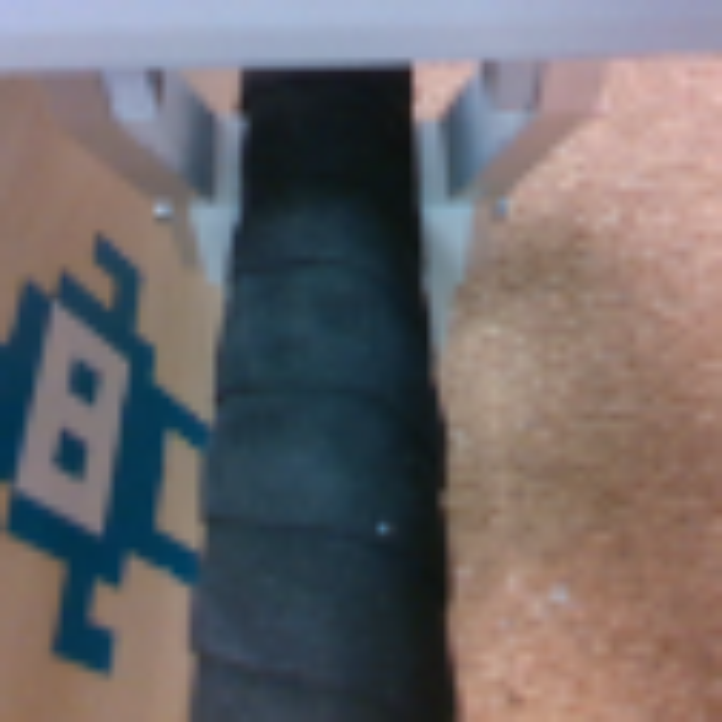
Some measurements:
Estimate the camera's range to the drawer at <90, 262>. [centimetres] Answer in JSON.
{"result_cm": 15.2}
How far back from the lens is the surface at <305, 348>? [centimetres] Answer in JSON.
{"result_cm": 11.6}
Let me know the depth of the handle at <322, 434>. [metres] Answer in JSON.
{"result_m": 0.110}
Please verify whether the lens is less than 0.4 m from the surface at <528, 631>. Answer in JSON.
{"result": true}
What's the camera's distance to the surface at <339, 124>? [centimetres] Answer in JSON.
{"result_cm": 14.0}
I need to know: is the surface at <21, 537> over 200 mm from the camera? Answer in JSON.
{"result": false}
